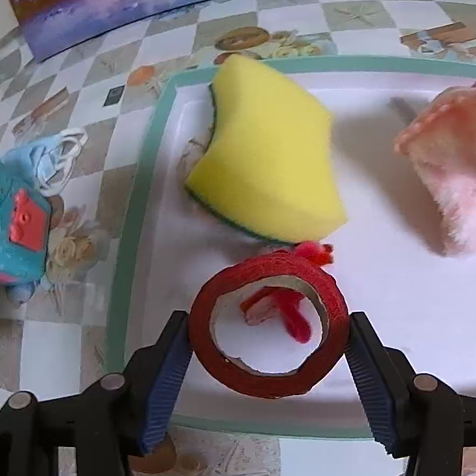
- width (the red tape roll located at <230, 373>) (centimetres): 5.6
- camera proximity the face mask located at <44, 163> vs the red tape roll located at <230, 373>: red tape roll
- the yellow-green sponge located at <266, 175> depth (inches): 5.5
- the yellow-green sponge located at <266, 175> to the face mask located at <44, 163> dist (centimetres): 23.0
